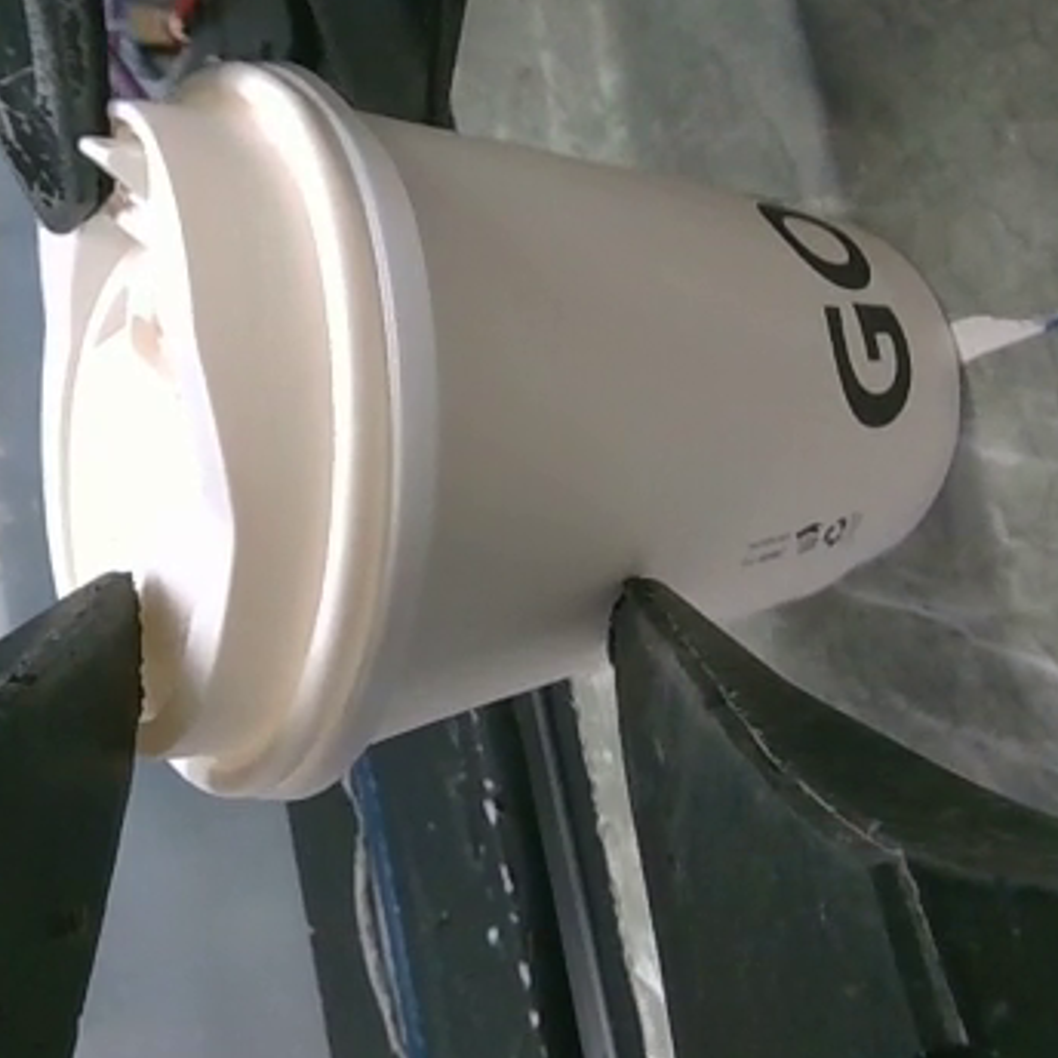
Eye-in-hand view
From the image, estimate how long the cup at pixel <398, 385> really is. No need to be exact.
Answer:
About 0.12 m
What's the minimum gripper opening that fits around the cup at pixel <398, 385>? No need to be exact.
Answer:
About 0.07 m
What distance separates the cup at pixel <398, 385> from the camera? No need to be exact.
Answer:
About 0.12 m
